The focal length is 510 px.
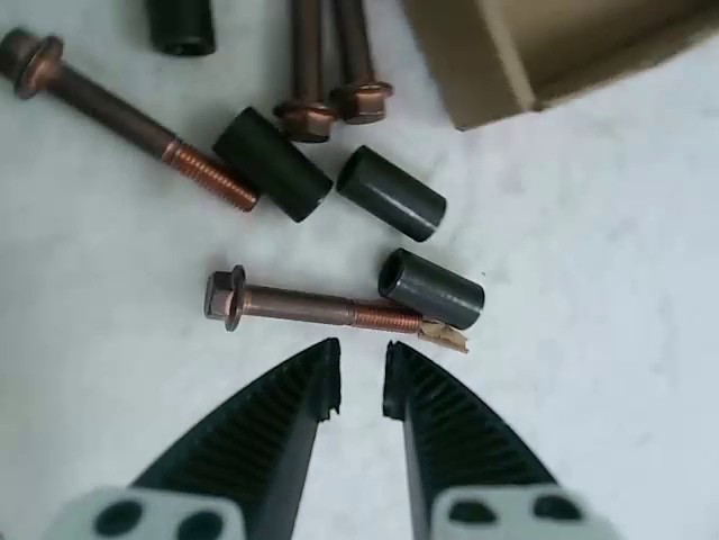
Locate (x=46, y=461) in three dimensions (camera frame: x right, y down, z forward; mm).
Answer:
(-104, 61, 162)

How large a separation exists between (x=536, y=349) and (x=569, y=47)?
119 millimetres

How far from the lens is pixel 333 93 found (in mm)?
160

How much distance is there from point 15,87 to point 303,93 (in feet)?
0.265

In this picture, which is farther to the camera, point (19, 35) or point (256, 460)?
point (19, 35)

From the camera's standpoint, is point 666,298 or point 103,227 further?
point 666,298

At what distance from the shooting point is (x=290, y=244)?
0.176 metres

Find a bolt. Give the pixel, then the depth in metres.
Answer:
(302, 305), 0.168 metres

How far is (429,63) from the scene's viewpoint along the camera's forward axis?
17.8 centimetres

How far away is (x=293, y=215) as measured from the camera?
0.161m

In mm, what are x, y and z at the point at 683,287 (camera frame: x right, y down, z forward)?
(139, 8, 227)

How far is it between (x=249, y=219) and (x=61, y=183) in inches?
2.20

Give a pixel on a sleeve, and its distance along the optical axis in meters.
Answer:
[431,289], 0.175 meters

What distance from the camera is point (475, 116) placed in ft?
0.563

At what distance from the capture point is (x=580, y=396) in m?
0.220

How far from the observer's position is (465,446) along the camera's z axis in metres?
0.087

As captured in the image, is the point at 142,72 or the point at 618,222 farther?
the point at 618,222

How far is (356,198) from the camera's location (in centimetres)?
16.7

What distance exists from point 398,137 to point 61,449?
153mm
